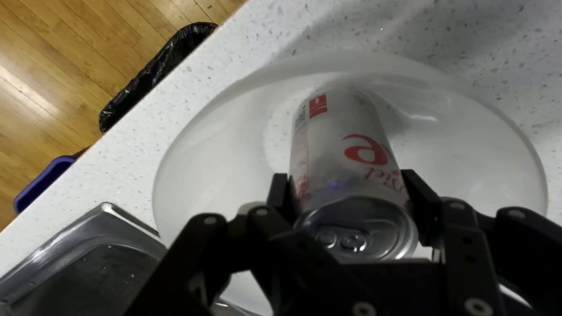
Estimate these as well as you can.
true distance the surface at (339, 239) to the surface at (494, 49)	15.3 cm
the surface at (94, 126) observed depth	133.0 cm
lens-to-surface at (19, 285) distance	43.3 cm
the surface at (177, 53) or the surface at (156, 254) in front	the surface at (156, 254)
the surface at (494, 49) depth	19.1 cm
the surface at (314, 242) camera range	9.8 cm
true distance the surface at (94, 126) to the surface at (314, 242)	147.2 cm
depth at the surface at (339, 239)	13.5 cm
